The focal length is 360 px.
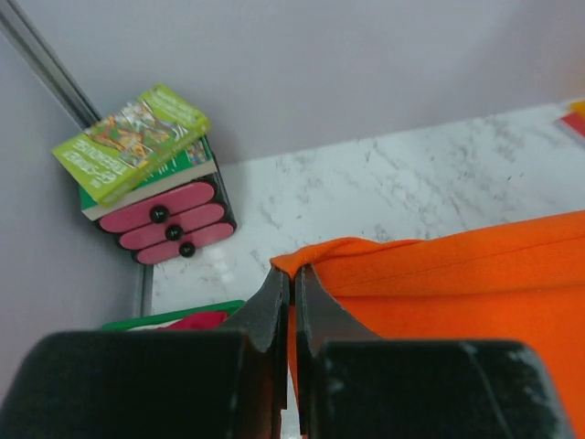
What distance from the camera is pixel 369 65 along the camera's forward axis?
638 mm

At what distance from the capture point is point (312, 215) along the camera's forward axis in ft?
2.298

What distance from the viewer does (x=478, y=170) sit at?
0.713 m

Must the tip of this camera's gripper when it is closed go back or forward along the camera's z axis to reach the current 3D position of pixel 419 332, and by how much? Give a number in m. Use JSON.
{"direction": "forward", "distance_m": 0.046}

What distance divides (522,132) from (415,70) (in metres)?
0.287

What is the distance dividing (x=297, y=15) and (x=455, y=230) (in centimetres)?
45.1

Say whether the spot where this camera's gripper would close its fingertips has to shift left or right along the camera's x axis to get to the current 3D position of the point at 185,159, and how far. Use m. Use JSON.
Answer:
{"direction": "left", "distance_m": 0.165}

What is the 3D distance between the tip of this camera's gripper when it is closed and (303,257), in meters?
0.010

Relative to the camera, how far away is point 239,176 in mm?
770

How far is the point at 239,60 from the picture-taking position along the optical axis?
0.593 meters

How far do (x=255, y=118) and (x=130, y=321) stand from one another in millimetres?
425

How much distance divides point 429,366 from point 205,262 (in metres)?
0.667

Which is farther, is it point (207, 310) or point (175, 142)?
point (207, 310)

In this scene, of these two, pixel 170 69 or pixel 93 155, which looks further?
pixel 170 69

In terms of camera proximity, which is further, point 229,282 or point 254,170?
point 254,170

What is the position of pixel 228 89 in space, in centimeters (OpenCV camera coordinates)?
(-12.2, -23.4, 63.4)

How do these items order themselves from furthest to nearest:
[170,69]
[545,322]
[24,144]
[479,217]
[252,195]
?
[252,195] > [479,217] > [170,69] > [24,144] > [545,322]

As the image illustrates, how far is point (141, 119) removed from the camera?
0.551 metres

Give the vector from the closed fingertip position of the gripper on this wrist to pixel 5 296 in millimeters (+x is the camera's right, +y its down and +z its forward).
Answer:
(-330, 67, 253)

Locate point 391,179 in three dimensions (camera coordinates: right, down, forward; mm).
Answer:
(190, -84, 724)

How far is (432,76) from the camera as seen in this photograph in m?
0.678

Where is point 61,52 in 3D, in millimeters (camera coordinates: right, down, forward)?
(-356, -254, 534)

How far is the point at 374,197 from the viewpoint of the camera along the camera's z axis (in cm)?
70.7

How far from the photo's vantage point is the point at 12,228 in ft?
1.411

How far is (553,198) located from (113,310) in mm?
818

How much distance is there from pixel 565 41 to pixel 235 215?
0.700 metres

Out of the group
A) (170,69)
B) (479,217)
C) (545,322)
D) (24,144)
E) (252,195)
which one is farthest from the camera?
(252,195)
